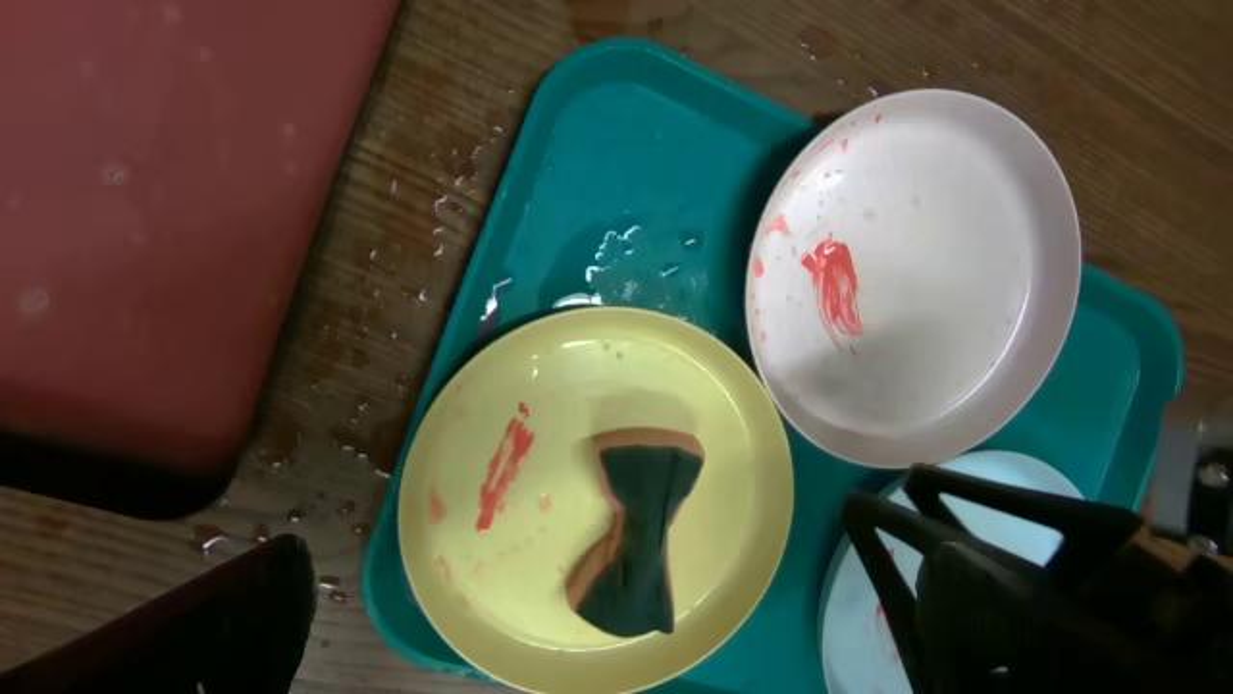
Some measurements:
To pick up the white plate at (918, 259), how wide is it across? around 0.18m
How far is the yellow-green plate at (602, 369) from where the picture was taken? around 0.30m
